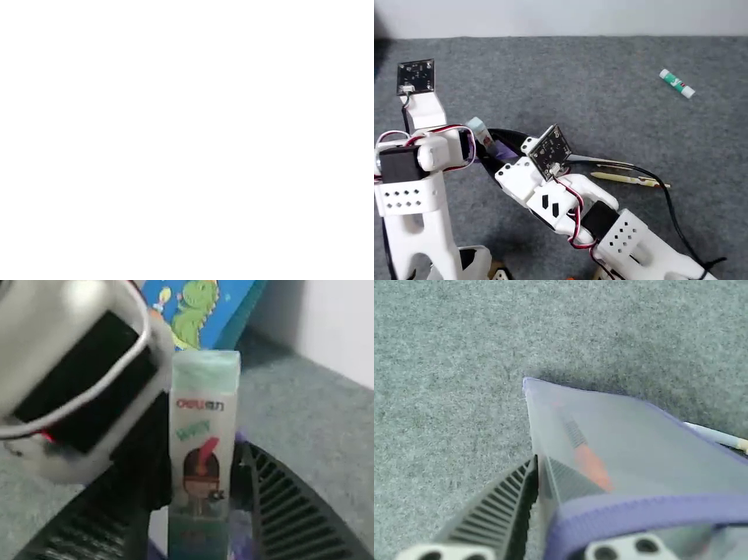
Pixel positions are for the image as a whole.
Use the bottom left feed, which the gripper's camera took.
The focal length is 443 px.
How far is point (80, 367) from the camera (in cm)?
12.6
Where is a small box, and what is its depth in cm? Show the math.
Position in the image: (201, 475)
Edge pixels: (172, 466), (230, 467)
Span in the image = sqrt((230 - 172)**2 + (467 - 466)**2) = 58 px
Physical span ~ 1.5 cm
Depth = focal length * physical span / span in the image = 443 * 1.5 / 58 = 11.5 cm
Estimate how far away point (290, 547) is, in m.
0.086
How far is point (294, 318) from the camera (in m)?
0.618
